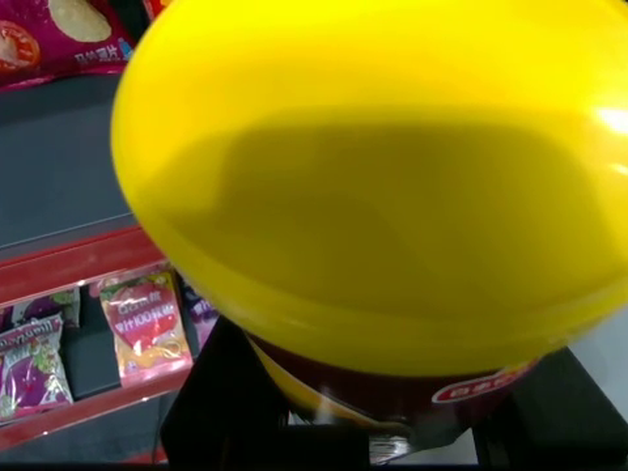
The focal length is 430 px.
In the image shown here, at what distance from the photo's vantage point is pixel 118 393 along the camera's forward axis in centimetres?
67.5

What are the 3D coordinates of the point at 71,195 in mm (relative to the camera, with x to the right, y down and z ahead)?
(-190, -31, 347)

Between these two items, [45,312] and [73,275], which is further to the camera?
[45,312]

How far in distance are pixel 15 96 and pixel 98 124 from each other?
0.100 m

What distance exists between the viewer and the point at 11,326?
2.303 ft

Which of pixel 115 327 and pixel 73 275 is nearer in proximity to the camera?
pixel 73 275

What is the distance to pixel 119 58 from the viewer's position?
417 mm

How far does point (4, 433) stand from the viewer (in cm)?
64.4

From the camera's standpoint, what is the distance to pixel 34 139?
1.260 ft

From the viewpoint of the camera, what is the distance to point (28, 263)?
0.321m

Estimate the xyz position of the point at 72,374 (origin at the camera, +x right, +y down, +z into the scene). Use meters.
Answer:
(-0.375, 0.218, 0.683)

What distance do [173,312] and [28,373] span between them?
222 millimetres

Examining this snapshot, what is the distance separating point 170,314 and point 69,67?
405 millimetres

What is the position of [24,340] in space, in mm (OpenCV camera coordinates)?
(-441, 161, 673)

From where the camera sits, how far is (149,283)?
2.332ft

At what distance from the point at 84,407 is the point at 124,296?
176mm

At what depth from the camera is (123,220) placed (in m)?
0.332

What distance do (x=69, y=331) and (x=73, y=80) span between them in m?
0.448

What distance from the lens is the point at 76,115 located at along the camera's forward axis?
398 millimetres

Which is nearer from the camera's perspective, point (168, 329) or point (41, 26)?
point (41, 26)

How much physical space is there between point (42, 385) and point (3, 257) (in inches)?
17.08
